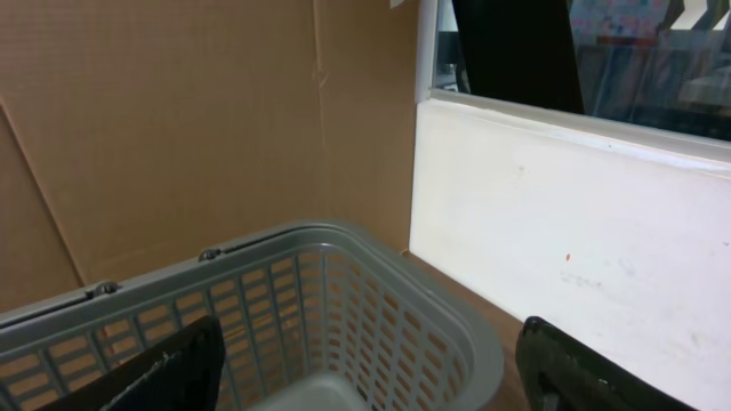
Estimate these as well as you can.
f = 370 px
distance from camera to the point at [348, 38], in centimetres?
59.2 cm.
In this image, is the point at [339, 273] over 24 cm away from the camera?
Yes.
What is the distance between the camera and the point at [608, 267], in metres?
0.546 m.
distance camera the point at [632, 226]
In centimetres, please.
50.6 cm.
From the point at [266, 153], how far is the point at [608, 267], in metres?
0.541 m.
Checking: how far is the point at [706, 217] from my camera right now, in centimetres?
44.4 cm.
